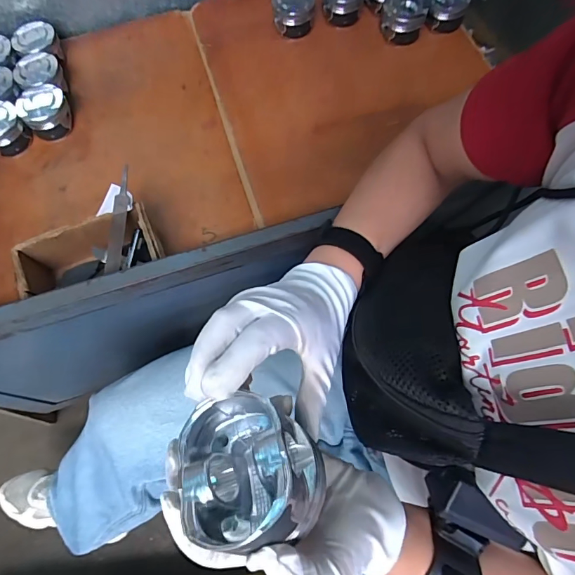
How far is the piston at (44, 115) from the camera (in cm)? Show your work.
Opposite edges: (16, 113), (72, 113)
True size ~ 10.1 cm
Size in pixels = 72 - 16 = 56 px
Focal length ~ 420 px
Depth = focal length * true size / size in pixels = 420 * 10.1 / 56 = 75.8 cm
